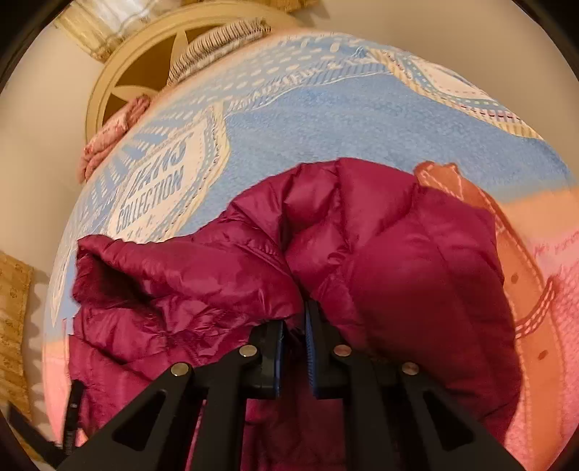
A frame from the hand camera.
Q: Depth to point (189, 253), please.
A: I'd estimate 120 millimetres.
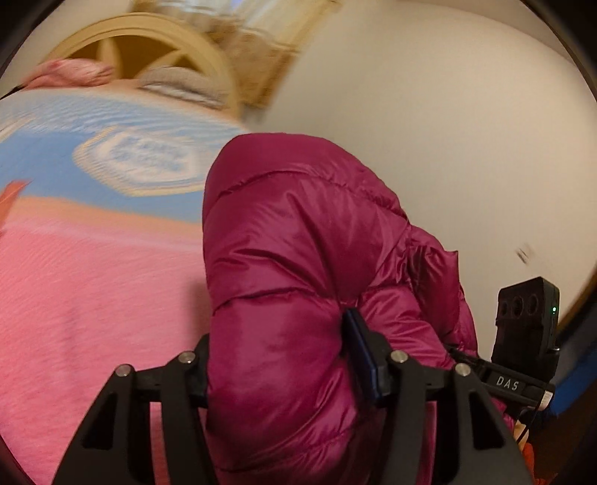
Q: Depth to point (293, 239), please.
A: I'd estimate 113 millimetres.
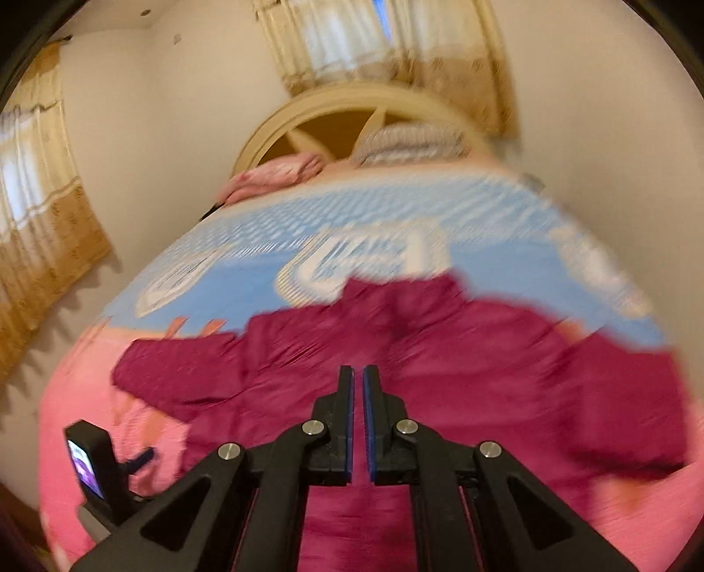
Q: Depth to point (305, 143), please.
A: I'd estimate 1539 millimetres.
